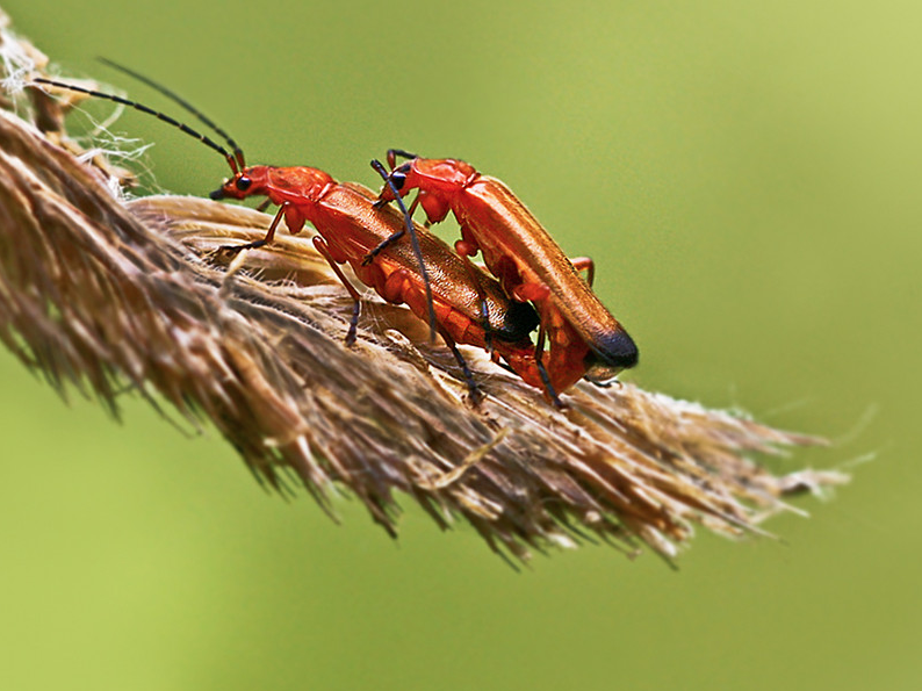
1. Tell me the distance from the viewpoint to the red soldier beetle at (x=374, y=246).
3.1cm.
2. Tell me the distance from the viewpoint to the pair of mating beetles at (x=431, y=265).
3.1cm.
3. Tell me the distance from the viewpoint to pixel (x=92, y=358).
2.3cm.
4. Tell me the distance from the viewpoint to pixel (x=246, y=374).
2.5cm.
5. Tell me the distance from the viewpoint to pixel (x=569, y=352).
3.0cm.
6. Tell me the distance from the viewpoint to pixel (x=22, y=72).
2.4cm.
